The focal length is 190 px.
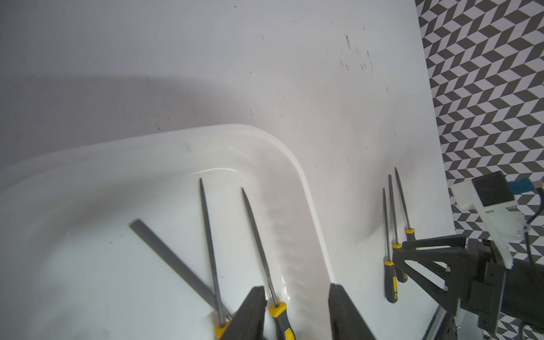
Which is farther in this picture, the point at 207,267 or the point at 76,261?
the point at 207,267

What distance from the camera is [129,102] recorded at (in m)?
0.15

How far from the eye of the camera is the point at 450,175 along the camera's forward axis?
1.836 feet

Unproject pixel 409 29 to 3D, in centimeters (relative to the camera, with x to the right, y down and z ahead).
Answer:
(32.7, -35.0, 48.2)

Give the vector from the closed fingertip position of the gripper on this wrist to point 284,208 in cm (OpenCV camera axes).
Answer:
(0.4, -2.0, 9.6)

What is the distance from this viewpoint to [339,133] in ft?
0.97

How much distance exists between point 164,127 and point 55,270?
0.11m

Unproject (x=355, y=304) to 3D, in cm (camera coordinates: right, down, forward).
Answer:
(11.2, 18.0, 28.5)

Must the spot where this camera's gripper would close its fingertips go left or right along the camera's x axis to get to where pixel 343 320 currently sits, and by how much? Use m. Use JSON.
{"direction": "right", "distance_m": 0.022}

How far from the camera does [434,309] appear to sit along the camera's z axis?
44.4cm

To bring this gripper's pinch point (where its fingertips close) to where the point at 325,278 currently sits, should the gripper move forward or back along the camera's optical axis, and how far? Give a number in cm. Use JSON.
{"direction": "forward", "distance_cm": 8.1}

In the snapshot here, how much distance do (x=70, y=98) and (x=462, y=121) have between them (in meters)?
0.75

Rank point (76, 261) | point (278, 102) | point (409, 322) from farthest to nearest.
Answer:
point (409, 322), point (278, 102), point (76, 261)

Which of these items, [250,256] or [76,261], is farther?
[250,256]

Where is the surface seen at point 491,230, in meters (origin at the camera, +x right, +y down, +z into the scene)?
(0.216, 0.052, 0.194)

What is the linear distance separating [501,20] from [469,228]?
487mm

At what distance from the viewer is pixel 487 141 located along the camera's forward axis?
0.49 meters

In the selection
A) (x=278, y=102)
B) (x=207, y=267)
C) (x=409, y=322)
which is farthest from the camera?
(x=409, y=322)

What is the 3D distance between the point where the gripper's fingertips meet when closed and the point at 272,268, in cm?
12.3

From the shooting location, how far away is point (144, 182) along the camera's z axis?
0.15m

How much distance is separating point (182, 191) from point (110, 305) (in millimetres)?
88

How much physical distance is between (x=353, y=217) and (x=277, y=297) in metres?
0.16

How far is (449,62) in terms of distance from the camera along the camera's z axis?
0.51 m

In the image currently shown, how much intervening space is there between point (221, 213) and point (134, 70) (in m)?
0.14

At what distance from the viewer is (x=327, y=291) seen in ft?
0.58

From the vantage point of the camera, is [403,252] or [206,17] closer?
[206,17]

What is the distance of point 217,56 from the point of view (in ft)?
0.65
